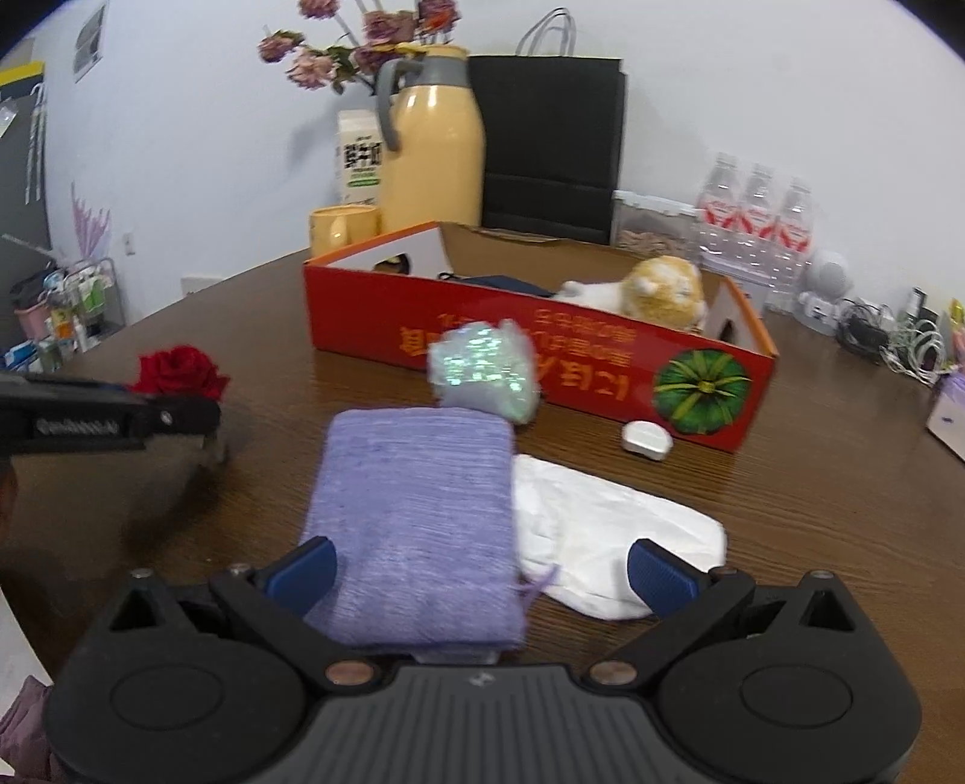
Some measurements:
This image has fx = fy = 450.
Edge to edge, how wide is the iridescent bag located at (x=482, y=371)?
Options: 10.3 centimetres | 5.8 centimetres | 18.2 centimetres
5.8 centimetres
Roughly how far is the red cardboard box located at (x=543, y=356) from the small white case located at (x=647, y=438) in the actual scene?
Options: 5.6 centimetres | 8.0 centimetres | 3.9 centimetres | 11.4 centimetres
8.0 centimetres
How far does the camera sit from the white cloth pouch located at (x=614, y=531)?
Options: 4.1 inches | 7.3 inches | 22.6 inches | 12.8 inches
7.3 inches
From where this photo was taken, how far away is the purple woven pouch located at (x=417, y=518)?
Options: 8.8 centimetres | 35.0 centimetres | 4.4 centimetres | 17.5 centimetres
17.5 centimetres
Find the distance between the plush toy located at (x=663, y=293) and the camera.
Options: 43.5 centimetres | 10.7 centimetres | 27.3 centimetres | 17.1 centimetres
27.3 centimetres
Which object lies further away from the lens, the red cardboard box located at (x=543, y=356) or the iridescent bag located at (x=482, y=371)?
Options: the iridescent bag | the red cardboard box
the red cardboard box
